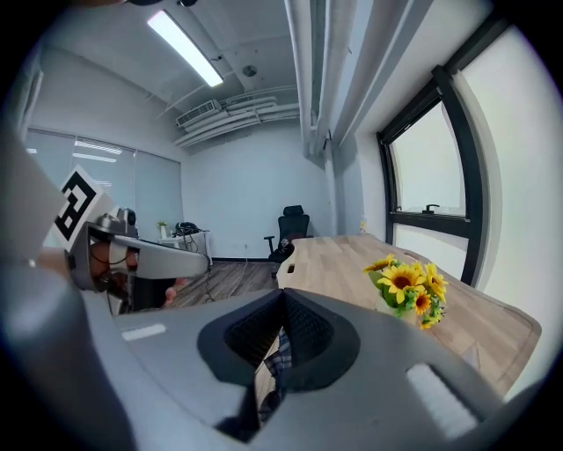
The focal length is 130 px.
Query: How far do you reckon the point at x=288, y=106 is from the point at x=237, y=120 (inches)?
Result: 38.0 inches or so.
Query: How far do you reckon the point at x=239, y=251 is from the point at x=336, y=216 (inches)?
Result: 76.1 inches or so.
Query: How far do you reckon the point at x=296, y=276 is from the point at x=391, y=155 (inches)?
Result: 54.0 inches or so.
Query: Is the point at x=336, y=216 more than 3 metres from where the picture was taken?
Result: no
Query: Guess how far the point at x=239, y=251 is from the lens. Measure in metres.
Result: Estimated at 2.582 metres.
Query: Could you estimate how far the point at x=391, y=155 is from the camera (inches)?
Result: The camera is 38.4 inches from the point at x=391, y=155.
